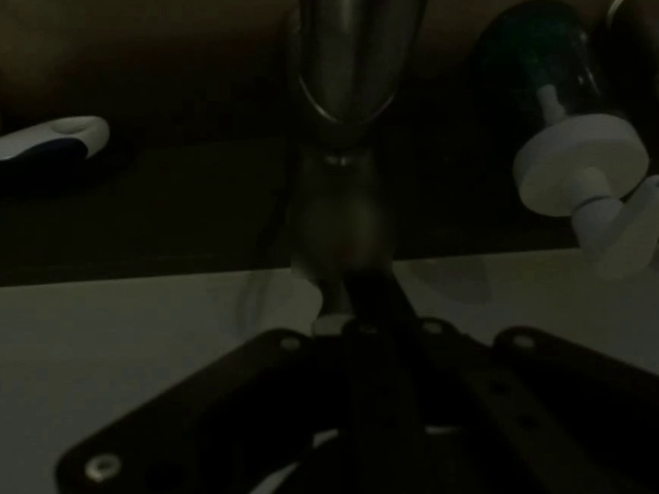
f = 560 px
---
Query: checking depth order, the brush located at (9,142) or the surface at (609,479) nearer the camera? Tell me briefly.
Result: That's the surface at (609,479).
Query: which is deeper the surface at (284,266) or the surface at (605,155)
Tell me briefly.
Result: The farther one is the surface at (284,266).
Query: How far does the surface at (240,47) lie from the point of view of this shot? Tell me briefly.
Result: Maybe 34.6 centimeters.
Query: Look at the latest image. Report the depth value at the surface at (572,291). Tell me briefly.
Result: Roughly 35.1 centimeters.
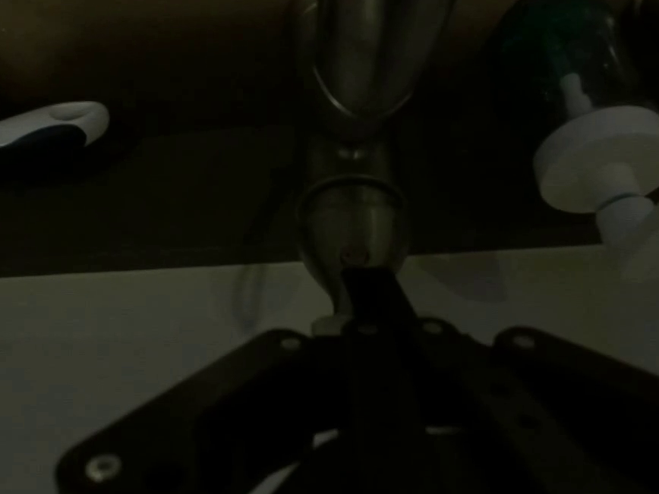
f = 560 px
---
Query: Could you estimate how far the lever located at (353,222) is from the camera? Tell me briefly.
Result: Somewhere near 22.8 centimeters.
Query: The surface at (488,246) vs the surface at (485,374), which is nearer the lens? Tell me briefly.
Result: Closer: the surface at (485,374)
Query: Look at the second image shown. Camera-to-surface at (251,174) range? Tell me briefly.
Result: I'd estimate 37.8 centimeters.
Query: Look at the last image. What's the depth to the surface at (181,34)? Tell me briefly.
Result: Roughly 33.0 centimeters.
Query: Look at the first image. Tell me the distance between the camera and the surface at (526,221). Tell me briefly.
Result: 36.0 centimeters or so.
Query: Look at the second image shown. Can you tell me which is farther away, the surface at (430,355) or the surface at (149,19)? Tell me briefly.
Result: The more distant is the surface at (149,19).
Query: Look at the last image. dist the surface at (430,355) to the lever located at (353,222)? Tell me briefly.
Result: Somewhere around 11.4 centimeters.
